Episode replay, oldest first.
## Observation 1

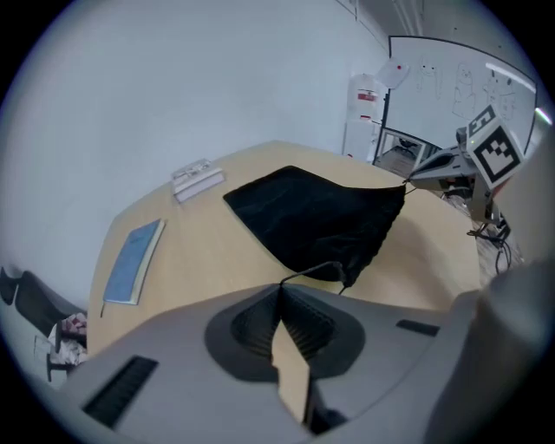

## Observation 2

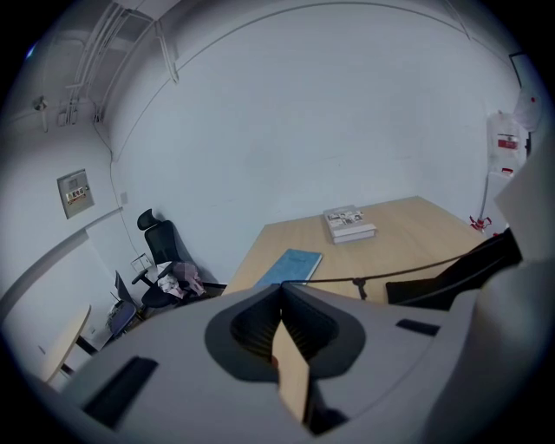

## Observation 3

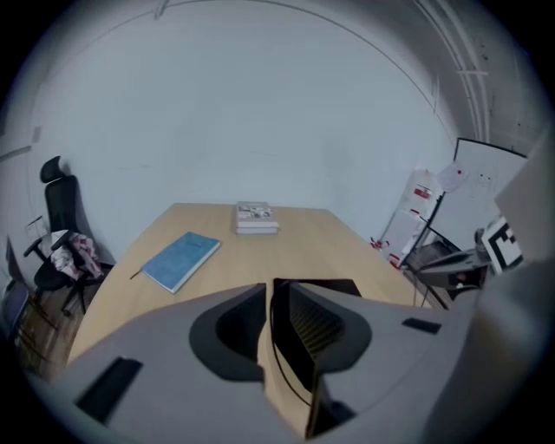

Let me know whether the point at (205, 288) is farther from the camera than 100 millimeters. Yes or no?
Yes
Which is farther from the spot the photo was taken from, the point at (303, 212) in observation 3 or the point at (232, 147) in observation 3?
point at (303, 212) in observation 3
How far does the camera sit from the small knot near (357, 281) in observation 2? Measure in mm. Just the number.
281
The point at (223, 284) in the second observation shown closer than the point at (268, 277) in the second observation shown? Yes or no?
No
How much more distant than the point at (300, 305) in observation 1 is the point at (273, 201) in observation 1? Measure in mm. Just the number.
195
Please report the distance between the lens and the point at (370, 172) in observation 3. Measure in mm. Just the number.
791
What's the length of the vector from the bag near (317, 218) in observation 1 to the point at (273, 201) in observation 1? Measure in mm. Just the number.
99
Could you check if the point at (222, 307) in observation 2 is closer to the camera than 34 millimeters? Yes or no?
No
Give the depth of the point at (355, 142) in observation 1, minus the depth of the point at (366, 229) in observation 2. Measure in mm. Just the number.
684
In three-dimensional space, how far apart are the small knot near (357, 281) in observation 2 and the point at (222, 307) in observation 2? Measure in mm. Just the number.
333
